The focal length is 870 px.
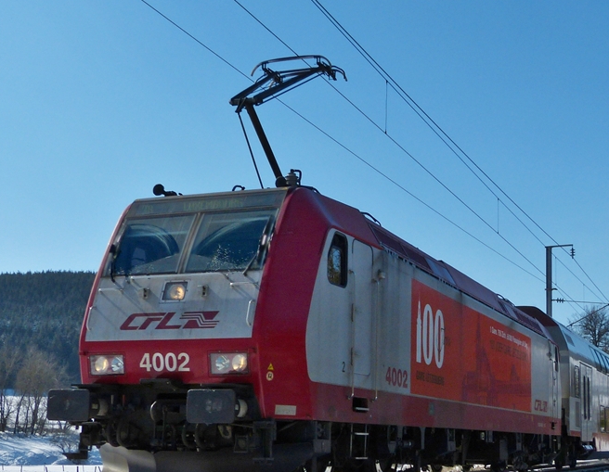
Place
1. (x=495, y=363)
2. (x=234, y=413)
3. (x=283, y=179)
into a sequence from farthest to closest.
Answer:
(x=495, y=363) > (x=283, y=179) > (x=234, y=413)

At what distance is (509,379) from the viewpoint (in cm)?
1836

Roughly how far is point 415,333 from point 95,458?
124ft

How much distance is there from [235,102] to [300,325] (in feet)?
13.4

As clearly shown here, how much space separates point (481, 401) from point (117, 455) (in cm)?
836

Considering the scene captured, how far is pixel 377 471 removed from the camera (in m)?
13.1

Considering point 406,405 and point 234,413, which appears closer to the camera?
point 234,413

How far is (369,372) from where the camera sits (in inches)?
443

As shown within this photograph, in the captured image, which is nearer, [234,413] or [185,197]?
[234,413]

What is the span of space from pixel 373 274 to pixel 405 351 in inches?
59.3

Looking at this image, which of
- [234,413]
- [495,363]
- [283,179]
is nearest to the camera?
[234,413]

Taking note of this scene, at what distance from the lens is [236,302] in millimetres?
9741

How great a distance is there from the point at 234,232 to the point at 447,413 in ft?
19.2

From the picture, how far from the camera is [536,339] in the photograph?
21.5m

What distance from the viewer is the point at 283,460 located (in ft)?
32.0

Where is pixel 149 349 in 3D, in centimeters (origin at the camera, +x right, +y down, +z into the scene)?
(-178, 130, 992)

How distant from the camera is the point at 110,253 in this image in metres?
11.0

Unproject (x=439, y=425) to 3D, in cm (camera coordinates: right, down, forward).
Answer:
(218, 306, 1385)

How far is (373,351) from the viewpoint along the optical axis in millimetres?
11409

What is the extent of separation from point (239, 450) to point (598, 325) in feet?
213

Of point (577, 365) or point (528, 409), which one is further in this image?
point (577, 365)

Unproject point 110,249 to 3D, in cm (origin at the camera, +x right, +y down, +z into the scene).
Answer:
(-247, 18, 1103)

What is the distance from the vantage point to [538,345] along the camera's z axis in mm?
21768
